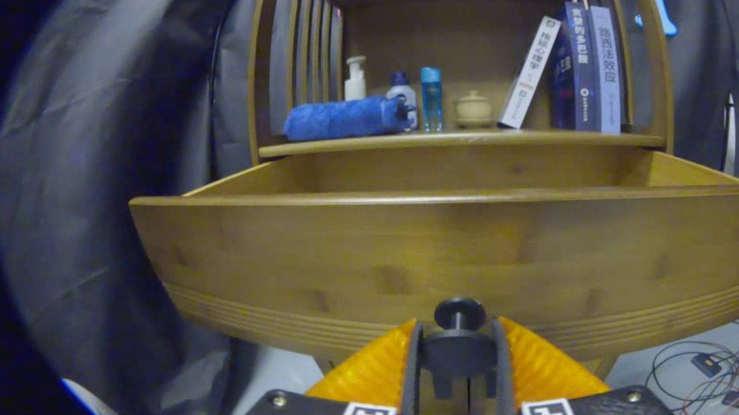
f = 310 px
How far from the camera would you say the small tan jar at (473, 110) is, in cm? 52.9 cm.
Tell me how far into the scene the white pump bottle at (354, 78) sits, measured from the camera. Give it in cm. 60.1 cm.
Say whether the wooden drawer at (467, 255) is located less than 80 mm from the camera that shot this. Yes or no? No.
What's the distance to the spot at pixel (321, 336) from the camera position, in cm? 19.0 cm.
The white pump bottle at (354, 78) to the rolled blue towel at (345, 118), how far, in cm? 25.0 cm.
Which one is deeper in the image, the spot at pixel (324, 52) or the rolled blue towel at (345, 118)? The spot at pixel (324, 52).
